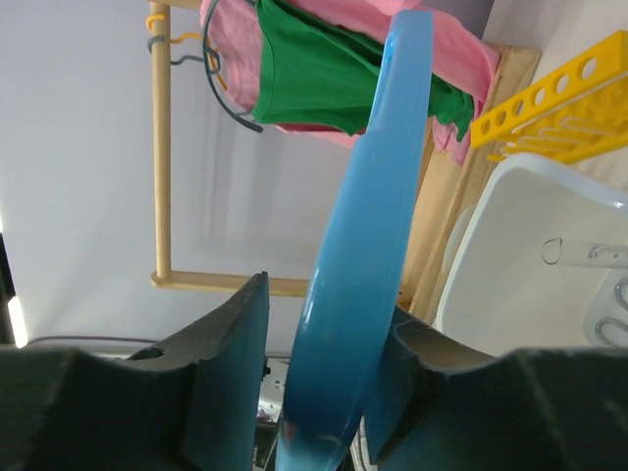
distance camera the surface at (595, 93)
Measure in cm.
around 44.7 centimetres

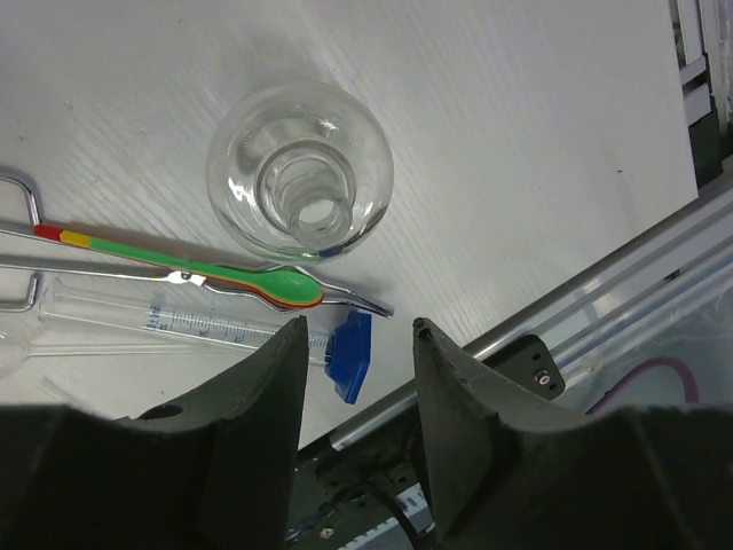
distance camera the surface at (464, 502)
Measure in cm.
around 7.6 centimetres

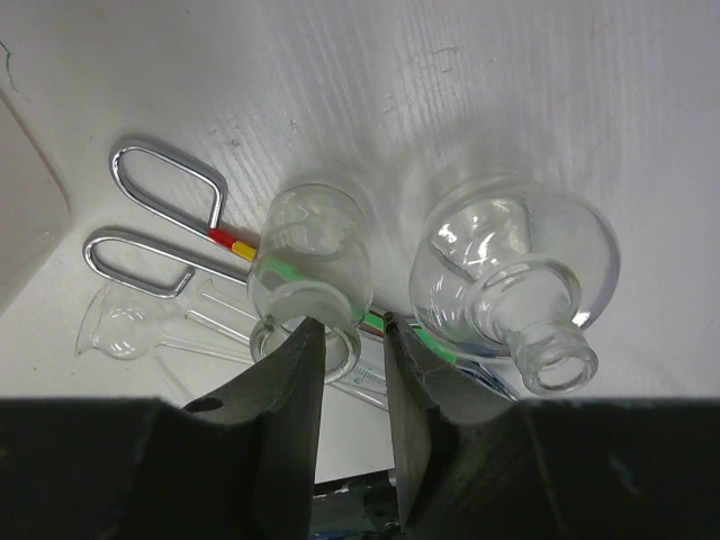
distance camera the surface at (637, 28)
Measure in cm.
around 15.7 centimetres

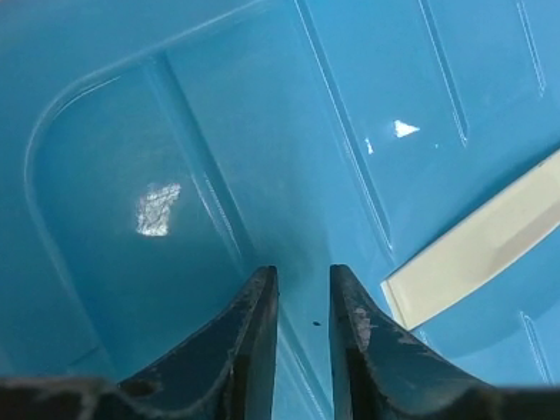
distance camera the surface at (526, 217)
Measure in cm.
around 19.6 centimetres

